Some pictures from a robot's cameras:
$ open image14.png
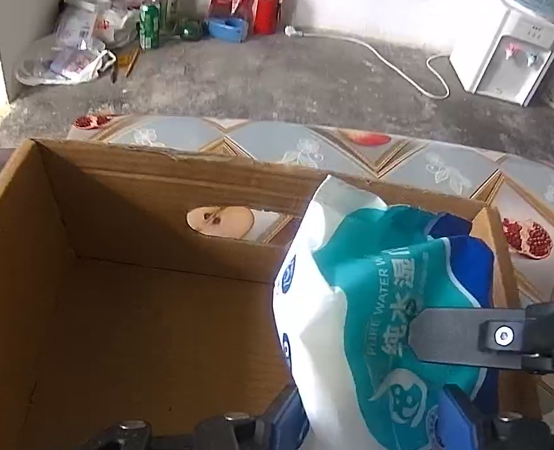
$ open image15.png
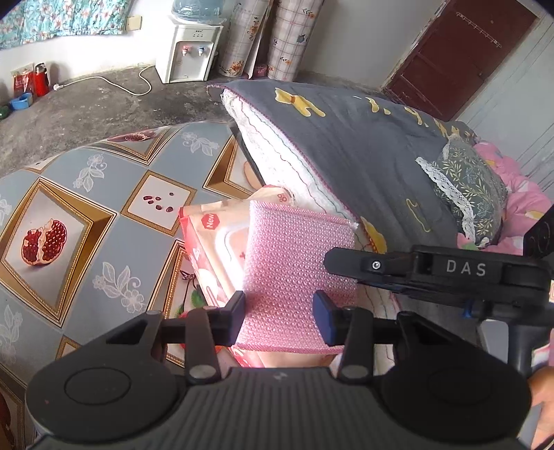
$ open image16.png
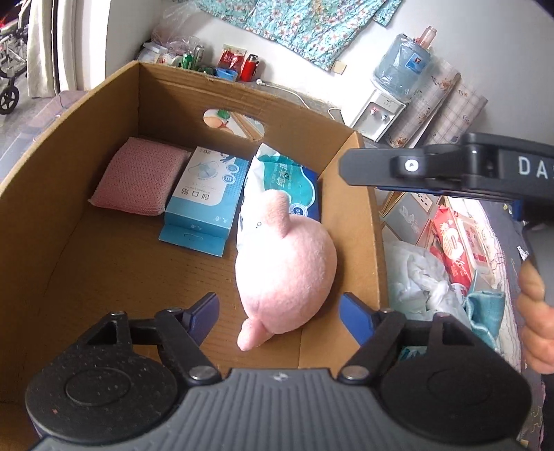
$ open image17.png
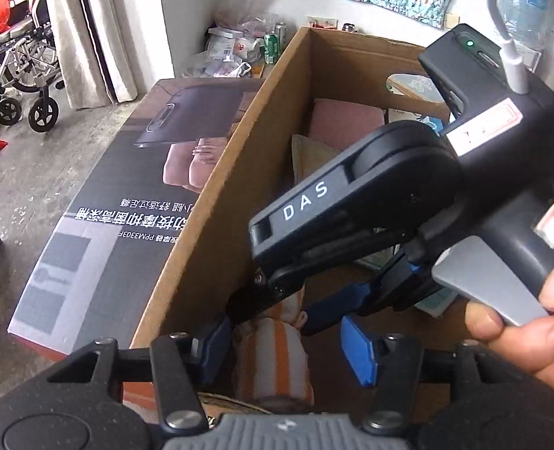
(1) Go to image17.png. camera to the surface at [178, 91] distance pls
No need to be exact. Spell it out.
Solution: five hundred seventy-two millimetres
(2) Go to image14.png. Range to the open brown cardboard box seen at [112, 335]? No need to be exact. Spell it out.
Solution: three hundred six millimetres
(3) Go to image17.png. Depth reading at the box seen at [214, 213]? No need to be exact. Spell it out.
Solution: one hundred seventy-two millimetres
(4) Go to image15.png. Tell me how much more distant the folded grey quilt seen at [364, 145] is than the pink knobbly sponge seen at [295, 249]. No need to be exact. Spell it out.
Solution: two hundred nine millimetres
